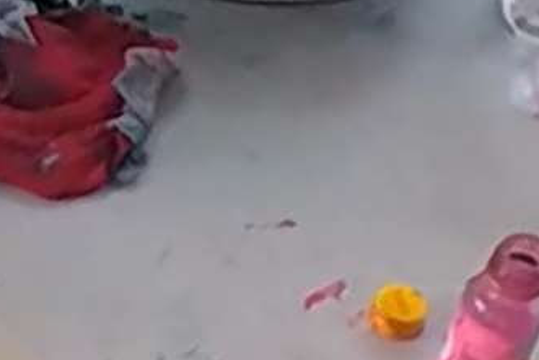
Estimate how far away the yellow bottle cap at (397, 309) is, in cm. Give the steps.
Edge pixels: (367, 312), (428, 312)
True size ≈ 2.6 cm
Size in the image = 428 − 367 = 61 px
Focal length ≈ 1160 px
Distance = focal length × true size ÷ size in the image = 1160 × 2.6 ÷ 61 = 49.4 cm
